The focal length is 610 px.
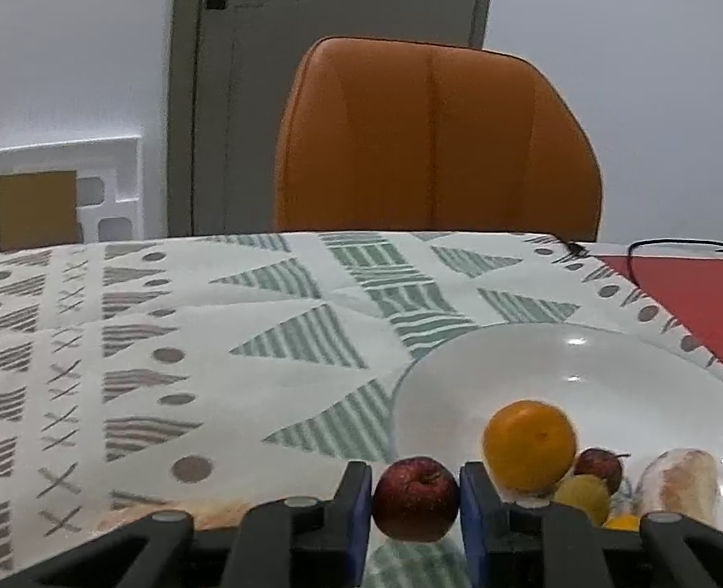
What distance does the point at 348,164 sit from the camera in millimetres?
709

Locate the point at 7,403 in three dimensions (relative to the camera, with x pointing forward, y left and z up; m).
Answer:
(0.282, 0.193, -0.055)

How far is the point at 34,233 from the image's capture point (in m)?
1.496

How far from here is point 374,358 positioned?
1.148ft

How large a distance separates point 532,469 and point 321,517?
0.168 metres

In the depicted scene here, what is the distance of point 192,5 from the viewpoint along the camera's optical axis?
1426 mm

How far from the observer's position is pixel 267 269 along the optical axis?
17.56 inches

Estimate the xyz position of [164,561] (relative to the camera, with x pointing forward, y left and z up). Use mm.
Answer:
(78, 29, -38)

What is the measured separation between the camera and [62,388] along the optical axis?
30.0 cm

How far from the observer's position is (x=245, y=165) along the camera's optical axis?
1.671 metres

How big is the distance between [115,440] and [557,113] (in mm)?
752

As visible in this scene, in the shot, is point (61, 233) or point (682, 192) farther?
point (61, 233)

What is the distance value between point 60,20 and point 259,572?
5.489 feet

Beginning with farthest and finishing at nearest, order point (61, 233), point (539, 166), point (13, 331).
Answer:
point (61, 233), point (539, 166), point (13, 331)

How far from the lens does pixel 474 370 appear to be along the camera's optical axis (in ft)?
0.996

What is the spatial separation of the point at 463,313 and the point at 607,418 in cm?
13.5

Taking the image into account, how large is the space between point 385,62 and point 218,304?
1.615 ft

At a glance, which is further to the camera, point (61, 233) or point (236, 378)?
point (61, 233)

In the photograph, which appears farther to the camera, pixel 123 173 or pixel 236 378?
pixel 123 173

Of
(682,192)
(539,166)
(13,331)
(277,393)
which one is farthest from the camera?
(682,192)

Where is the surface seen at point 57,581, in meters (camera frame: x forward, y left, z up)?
(0.073, 0.046, -0.041)

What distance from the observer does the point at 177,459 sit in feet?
0.856

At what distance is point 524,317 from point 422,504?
1.022 feet
